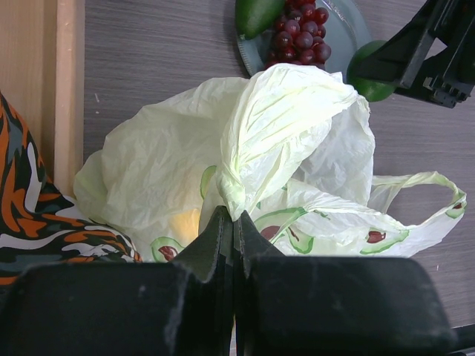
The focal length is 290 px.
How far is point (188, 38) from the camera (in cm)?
37.8
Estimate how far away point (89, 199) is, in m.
0.273
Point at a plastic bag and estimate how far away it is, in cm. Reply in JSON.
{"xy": [276, 144], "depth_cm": 14.7}
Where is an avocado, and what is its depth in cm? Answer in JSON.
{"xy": [256, 15], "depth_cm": 34.0}
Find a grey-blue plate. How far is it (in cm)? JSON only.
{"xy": [349, 33], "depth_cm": 44.2}
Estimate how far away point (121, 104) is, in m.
0.345
